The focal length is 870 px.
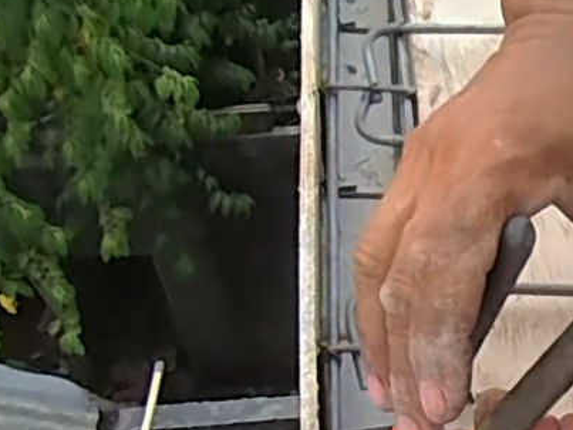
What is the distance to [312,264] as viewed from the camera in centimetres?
46.5

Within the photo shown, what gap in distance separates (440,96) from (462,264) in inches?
16.00

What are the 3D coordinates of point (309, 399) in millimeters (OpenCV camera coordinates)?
(11, 88, 412)

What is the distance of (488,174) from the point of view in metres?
0.263

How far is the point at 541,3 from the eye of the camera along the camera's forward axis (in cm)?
32.0

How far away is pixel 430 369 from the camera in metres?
0.253

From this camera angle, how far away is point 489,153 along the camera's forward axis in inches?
10.60

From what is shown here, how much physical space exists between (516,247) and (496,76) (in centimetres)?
8.1

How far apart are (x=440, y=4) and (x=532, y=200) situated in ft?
1.522

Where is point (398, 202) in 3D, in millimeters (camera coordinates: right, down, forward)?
(40, -4, 307)

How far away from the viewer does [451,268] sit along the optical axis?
24.9 centimetres

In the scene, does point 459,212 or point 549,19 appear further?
point 549,19

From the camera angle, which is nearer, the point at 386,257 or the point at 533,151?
the point at 533,151

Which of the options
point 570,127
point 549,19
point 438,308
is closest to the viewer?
point 438,308

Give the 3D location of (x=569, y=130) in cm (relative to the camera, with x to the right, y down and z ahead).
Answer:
(9.2, -2.8, 27.6)

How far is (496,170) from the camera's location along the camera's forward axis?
10.38 inches

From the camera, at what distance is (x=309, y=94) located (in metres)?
0.543

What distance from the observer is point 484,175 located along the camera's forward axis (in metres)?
0.263

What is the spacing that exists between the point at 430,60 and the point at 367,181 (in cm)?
11.1

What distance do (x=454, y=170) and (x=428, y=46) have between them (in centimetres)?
40.9

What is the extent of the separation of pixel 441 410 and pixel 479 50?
46.2 cm

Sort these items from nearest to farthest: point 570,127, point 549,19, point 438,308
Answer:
point 438,308, point 570,127, point 549,19

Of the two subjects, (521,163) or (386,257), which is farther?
(386,257)
